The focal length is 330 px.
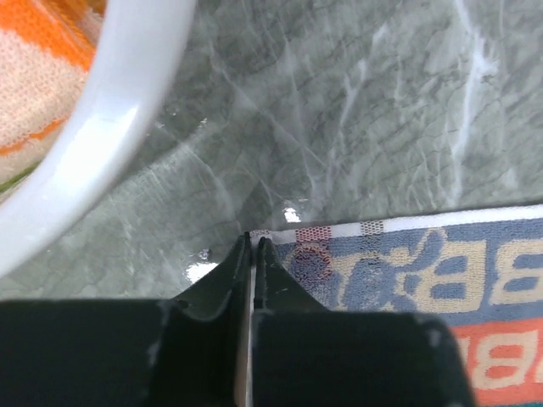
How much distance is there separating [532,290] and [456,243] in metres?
0.059

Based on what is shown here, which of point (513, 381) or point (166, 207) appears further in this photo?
point (513, 381)

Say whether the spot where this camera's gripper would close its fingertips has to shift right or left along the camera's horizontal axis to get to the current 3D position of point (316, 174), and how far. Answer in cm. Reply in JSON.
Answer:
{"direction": "right", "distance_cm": 2.7}

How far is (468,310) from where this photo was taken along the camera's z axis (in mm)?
180

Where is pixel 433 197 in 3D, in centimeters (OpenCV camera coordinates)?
(7.7, -0.4, 15.7)

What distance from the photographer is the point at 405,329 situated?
0.032m

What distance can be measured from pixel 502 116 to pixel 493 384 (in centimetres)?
15.8

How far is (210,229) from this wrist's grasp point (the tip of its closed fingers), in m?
0.022

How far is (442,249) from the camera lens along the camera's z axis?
0.544 feet

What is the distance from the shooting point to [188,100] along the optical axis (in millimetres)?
133

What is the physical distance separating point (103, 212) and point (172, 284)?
0.046 meters

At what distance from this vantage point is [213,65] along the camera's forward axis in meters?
0.130

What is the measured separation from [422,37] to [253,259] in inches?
4.41

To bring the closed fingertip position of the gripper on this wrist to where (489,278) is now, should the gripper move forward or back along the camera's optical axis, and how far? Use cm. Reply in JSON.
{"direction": "forward", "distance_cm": 2.5}

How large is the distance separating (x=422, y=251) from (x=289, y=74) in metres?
0.107

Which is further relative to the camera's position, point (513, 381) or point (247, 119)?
point (513, 381)

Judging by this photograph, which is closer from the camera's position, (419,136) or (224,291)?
(224,291)

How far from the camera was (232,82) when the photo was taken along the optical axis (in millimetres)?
133

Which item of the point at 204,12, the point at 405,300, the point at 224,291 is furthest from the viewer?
the point at 405,300

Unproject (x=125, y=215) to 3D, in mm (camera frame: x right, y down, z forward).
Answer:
(-63, 4, 146)

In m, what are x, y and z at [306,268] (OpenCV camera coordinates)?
(0.018, 0.030, 0.161)

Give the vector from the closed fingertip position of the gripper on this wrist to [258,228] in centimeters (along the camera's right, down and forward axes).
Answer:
(0.0, -0.7, 0.4)

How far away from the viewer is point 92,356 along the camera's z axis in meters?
0.031

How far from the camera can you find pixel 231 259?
0.112 m

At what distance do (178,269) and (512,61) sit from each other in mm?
173

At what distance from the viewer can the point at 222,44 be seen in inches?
5.04

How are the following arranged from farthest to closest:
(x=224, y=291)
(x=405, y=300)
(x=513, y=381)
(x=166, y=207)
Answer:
1. (x=513, y=381)
2. (x=405, y=300)
3. (x=166, y=207)
4. (x=224, y=291)
